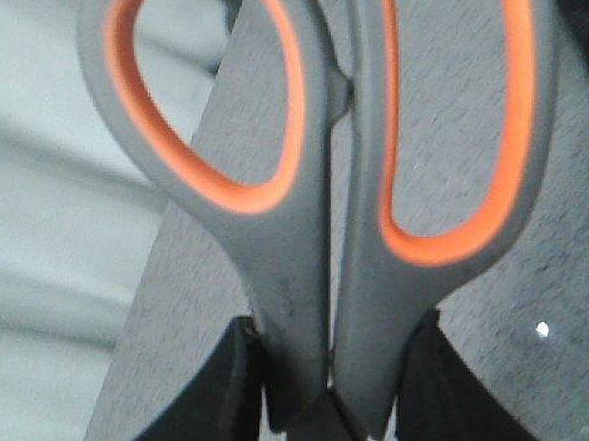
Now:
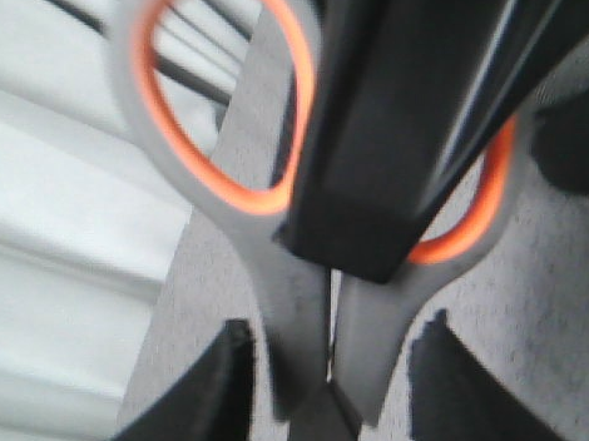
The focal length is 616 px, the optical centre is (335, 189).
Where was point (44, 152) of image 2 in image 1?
[43, 43]
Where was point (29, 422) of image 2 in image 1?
[34, 324]
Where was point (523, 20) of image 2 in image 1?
moved
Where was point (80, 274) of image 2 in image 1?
[84, 178]
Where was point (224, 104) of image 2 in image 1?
[236, 6]
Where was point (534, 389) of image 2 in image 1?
[567, 303]
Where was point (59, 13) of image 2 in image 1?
out of view
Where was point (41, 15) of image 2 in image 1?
out of view
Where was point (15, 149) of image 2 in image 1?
[12, 39]
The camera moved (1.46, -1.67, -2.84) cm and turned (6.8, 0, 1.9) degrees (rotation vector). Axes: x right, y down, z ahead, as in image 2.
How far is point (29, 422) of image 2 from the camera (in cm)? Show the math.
Same point in image 1: (34, 324)
Lens distortion: small
With the camera's turn undone = (34, 324) rotated by (-6.8, 0, -1.9) degrees = (29, 413)
Parallax in y = 413 - 422 = -9 px, too small to triangulate
Depth ≈ 54.2 cm
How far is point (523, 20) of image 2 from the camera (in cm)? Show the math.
Same point in image 1: it moved, so can't triangulate
Depth ≈ 8.3 cm
